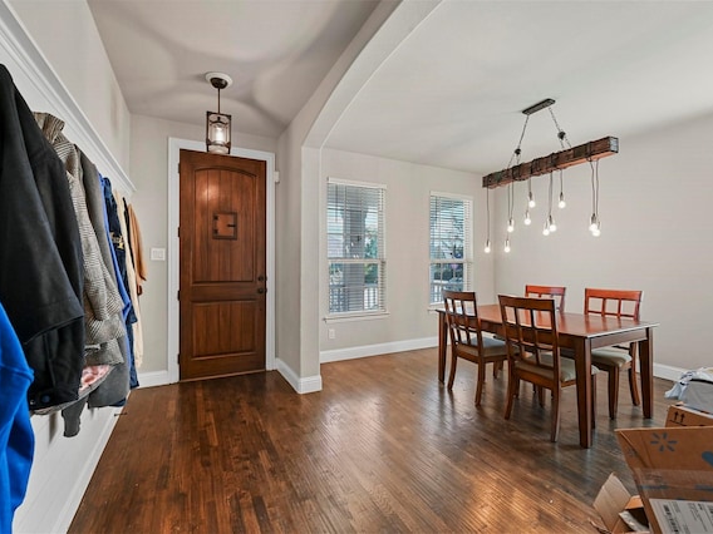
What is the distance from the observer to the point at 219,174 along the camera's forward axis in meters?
3.32

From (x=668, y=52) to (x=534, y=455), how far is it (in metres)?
2.76

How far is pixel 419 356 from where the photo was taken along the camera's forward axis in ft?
14.1

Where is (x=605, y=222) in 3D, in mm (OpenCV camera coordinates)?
(2890, -520, 4053)

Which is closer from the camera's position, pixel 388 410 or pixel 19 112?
pixel 19 112

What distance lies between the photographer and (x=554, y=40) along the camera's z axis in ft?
7.03

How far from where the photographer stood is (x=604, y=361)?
2612mm

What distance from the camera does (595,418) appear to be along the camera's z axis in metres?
2.53

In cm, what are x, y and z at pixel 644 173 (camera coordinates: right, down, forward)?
(307, -100, 374)

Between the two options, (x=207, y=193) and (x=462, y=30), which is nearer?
(x=462, y=30)

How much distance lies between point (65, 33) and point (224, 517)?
7.65 ft

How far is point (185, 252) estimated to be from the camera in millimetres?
3174

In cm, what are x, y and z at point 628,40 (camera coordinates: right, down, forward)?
(169, -142, 218)

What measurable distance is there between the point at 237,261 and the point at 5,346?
2.91m

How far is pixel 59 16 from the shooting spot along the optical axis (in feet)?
4.52

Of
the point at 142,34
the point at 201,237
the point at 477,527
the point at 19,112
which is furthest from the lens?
the point at 201,237

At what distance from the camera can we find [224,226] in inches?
131

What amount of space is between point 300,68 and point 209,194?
1568 mm

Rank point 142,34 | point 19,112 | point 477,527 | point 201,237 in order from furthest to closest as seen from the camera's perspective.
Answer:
point 201,237
point 142,34
point 477,527
point 19,112

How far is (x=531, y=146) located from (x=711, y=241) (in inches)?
73.7

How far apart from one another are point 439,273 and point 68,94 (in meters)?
4.48

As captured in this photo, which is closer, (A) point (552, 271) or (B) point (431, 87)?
(B) point (431, 87)

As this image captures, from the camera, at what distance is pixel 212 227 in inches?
129
